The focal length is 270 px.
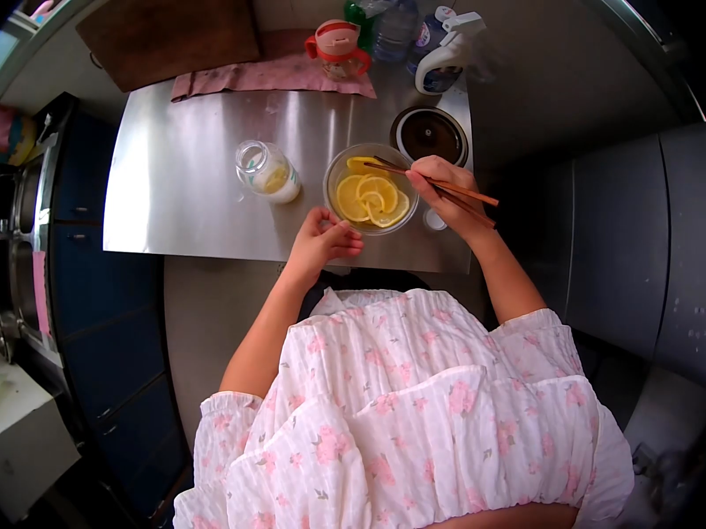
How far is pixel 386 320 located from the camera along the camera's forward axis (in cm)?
28.6

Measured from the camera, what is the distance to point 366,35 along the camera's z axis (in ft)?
1.295

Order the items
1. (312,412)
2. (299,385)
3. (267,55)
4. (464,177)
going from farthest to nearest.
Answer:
1. (267,55)
2. (464,177)
3. (299,385)
4. (312,412)

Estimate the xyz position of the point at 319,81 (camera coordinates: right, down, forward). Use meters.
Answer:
(-0.058, -0.346, 0.426)

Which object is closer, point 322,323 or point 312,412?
point 312,412

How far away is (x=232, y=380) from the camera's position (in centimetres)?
31.4

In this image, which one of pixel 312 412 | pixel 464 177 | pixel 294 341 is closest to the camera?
pixel 312 412

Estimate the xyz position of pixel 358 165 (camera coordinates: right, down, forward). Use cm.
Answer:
(0.9, -15.7, 41.5)

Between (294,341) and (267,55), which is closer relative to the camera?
(294,341)

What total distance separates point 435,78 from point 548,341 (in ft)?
1.436

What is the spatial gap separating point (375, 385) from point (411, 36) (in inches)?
21.17

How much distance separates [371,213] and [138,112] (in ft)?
6.328

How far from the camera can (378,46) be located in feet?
1.299

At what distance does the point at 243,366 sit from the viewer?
12.65 inches

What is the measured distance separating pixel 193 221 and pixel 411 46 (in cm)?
163.2

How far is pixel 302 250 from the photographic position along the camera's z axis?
356 millimetres

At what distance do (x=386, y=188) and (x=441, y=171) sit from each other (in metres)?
0.148

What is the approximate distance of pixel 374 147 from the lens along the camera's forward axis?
39.9cm

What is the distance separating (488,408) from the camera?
147mm

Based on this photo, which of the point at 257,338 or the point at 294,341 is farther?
the point at 257,338

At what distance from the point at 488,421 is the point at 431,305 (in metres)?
0.173

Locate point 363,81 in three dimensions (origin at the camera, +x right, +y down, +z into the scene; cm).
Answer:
(2.4, -34.5, 42.7)

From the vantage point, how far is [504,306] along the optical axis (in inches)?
13.29
